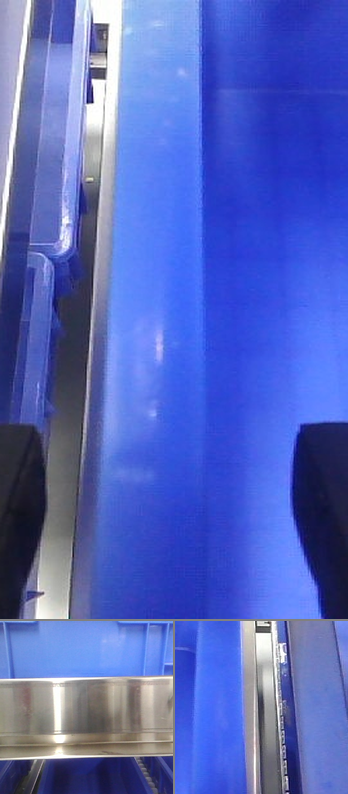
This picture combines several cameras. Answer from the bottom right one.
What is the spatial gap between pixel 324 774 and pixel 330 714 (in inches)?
1.94

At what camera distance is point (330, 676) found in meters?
0.32

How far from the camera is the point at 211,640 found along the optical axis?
0.414 feet

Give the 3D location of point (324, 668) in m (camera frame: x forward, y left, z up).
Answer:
(0.321, -0.048, 0.030)

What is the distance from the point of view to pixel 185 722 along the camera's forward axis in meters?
0.33

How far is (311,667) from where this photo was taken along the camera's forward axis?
319 millimetres

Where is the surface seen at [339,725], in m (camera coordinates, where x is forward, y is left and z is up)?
(0.296, -0.055, -0.013)

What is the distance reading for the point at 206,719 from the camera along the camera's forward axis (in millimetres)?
113

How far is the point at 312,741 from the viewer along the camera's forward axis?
11.09 inches

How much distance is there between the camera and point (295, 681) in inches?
12.17

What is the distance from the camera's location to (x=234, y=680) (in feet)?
0.45

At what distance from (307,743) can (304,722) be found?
0.65 inches

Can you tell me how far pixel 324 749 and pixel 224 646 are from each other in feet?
0.54

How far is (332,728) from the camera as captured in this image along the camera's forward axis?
0.29m

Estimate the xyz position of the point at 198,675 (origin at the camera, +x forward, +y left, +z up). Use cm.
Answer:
(12.6, 2.0, 1.0)

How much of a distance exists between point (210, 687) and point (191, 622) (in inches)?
8.90
